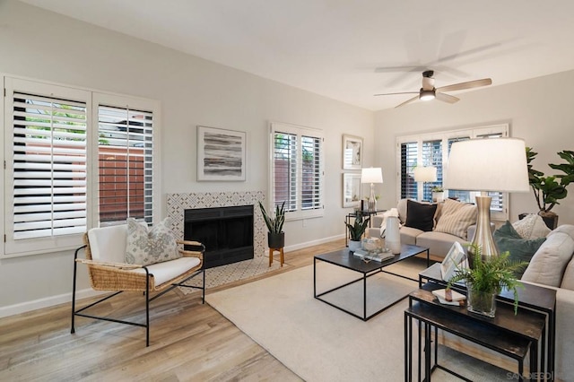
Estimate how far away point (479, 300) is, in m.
1.344
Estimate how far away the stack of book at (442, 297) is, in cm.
149.6
